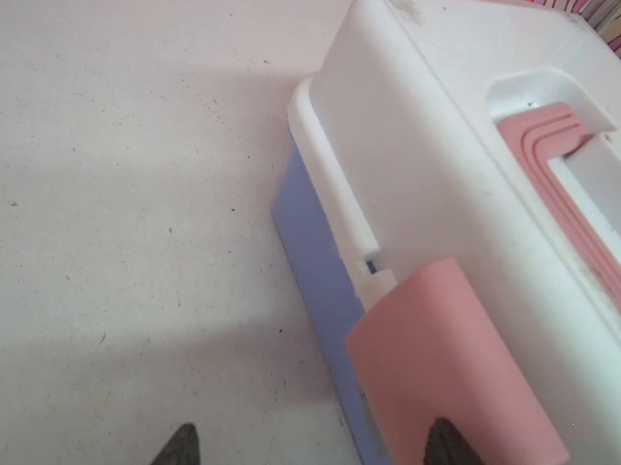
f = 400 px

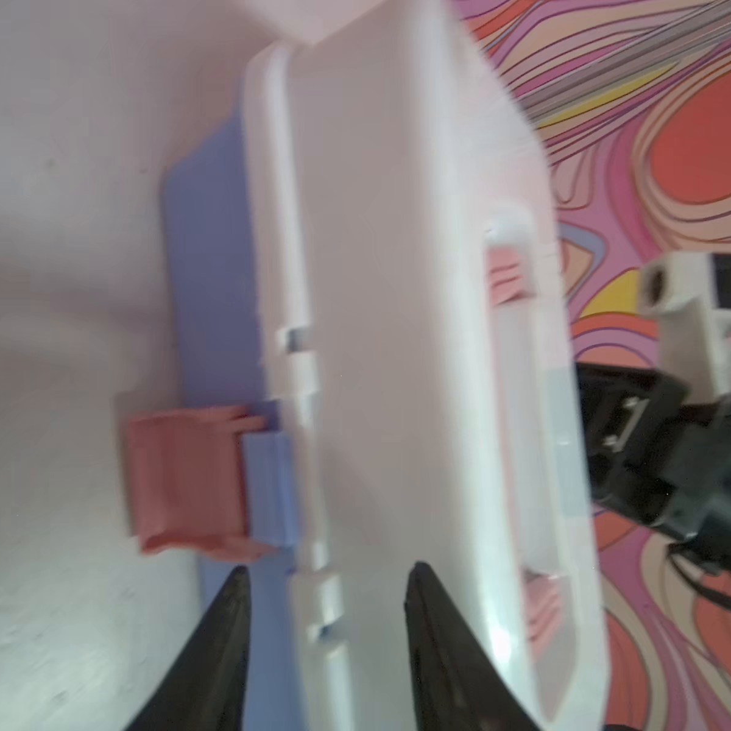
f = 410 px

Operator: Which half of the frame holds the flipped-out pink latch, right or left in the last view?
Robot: left
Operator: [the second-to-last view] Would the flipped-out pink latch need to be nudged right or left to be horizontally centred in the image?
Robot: left
